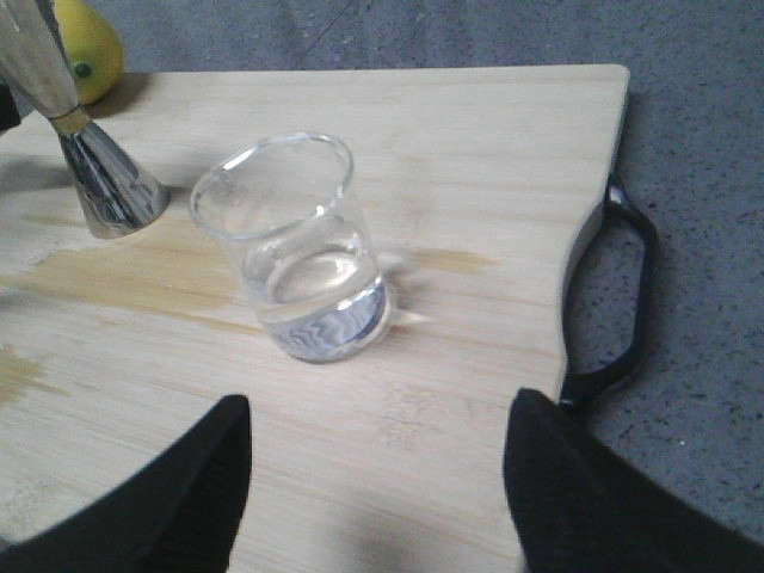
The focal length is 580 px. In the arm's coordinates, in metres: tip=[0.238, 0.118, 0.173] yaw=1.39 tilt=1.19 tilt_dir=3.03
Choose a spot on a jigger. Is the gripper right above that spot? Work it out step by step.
Jigger: at (121, 196)
Spot straight below the gripper: (425, 525)
Error right in the picture ≈ -0.122 m
Error up in the picture ≈ 0.154 m
Picture right, in the arm's axes = (cos(yaw), sin(yaw)) = (cos(1.39), sin(1.39)) = (0.180, 0.984)
Picture up, in the arm's axes = (-sin(yaw), cos(yaw)) = (-0.984, 0.180)
Move = error right × picture right + error up × picture up = -0.122 × (0.180, 0.984) + 0.154 × (-0.984, 0.180) = (-0.173, -0.092) m
New position = tip + move = (0.238, 0.118) + (-0.173, -0.092) = (0.065, 0.026) m
Distance to move = √((-0.173)² + (-0.092)²) = 0.196 m
Lined up (within 0.02 m)? 0.196 ≥ 0.02, so no
